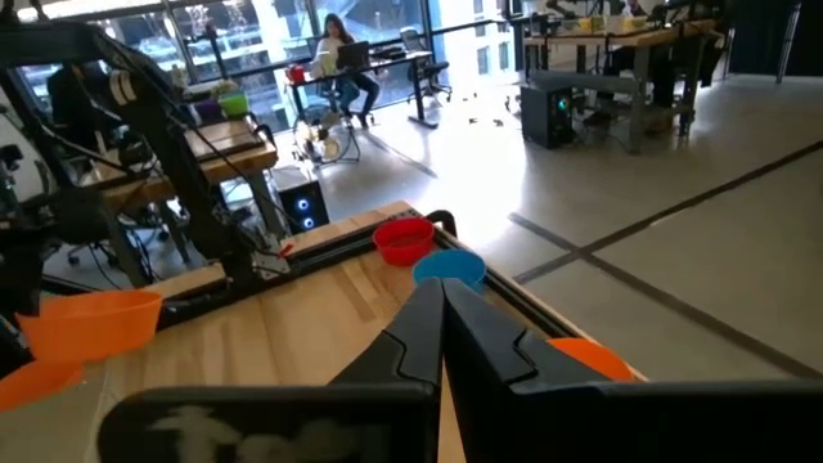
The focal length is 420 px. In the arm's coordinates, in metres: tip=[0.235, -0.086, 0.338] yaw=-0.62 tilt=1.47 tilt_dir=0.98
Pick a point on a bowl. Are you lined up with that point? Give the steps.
Bowl: pixel (98, 320)
Where the gripper would land if lowered straight down: below the picture
Offset right in the picture ~ -0.331 m
Offset up in the picture ~ 0.214 m
Picture right, in the arm's axes = (cos(yaw), sin(yaw)) = (cos(-0.62), sin(-0.62)) = (0.814, -0.581)
Picture up, in the arm's axes = (-sin(yaw), cos(yaw)) = (0.581, 0.814)
Move = offset right * picture right + offset up * picture up = -0.331 * (0.814, -0.581) + 0.214 * (0.581, 0.814) = (-0.145, 0.367) m
Goal = tip + move = (0.235, -0.086) + (-0.145, 0.367) = (0.090, 0.281) m
Distance to move = sqrt((-0.145)**2 + 0.367**2) = 0.395 m
Lined up (within 0.02 m)? 0.395 >= 0.02, so no
